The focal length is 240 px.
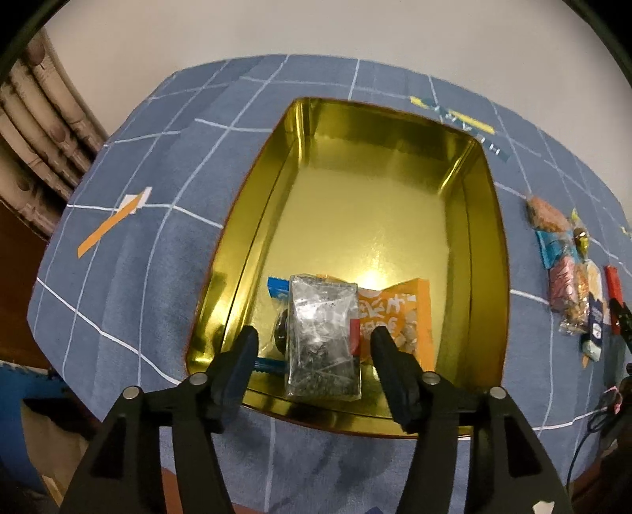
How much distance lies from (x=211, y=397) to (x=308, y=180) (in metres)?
0.184

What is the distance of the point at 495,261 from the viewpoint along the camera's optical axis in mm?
134

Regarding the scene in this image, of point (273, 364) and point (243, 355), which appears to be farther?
point (273, 364)

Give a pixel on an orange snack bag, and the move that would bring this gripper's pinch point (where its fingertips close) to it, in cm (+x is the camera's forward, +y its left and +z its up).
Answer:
[399, 316], offset (0.1, -4.8, 0.8)

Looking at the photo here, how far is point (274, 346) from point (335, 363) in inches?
2.45

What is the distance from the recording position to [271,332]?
16.2cm

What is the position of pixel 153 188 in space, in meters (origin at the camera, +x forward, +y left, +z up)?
(0.191, 0.158, 0.079)

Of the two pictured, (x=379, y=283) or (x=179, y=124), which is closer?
(x=379, y=283)

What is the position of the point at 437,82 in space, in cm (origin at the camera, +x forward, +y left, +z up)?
(28.4, -21.0, 32.0)

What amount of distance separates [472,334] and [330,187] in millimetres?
166

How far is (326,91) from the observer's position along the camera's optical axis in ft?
0.860

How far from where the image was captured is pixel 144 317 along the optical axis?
0.500 feet

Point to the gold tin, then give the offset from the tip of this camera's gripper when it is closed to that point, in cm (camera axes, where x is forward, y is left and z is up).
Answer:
(490, 253), offset (1.3, -12.7, 4.6)

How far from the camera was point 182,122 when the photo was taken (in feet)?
0.839

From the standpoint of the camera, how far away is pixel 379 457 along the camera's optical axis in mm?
128

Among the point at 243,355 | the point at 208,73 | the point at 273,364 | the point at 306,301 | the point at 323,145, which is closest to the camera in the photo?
the point at 243,355

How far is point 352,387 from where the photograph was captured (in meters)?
0.105

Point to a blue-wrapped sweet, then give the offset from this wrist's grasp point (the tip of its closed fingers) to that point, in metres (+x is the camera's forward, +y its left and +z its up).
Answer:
(279, 287), offset (0.017, 0.022, 0.024)

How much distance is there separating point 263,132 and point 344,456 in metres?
0.304

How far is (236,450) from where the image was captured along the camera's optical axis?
0.129 meters
